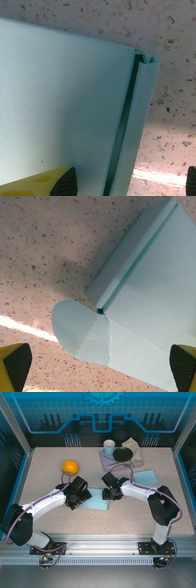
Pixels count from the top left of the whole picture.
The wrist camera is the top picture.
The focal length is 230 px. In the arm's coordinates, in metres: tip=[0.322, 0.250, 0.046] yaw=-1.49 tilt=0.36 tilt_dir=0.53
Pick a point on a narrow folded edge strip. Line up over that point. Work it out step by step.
Narrow folded edge strip: pixel (137, 120)
Where the gripper would land: (132, 171)
Offset right in the picture ≈ 0.003 m
Offset up in the picture ≈ 0.023 m
Picture right, in the arm's axes = (cos(yaw), sin(yaw)) = (cos(-1.49), sin(-1.49)) = (0.081, -0.997)
Picture up, in the arm's axes = (-sin(yaw), cos(yaw)) = (0.997, 0.081)
Move = offset right × picture right + offset up × picture up = 0.003 × (0.081, -0.997) + 0.023 × (0.997, 0.081) = (0.023, -0.001) m
New position = tip + move = (0.322, 0.250) + (0.023, -0.001) = (0.345, 0.249) m
Length of the move = √(0.023² + (-0.001)²) = 0.023 m
Lined up already (within 0.02 m)? 0.023 ≥ 0.02, so no
